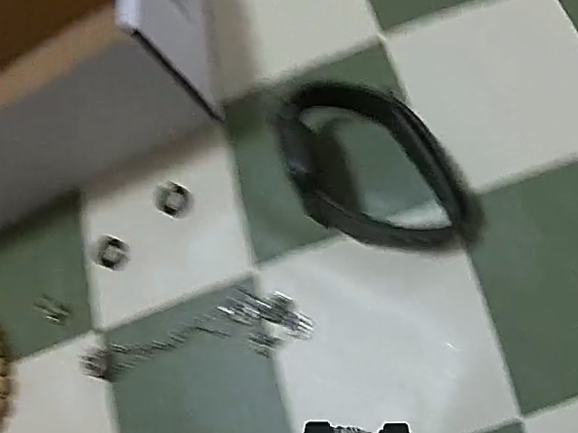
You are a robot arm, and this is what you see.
gripper opening for the black smartwatch:
5 cm
the black smartwatch z-depth:
20 cm
Distance (the black smartwatch at (x=297, y=142), the box at (x=16, y=125)):
11 cm
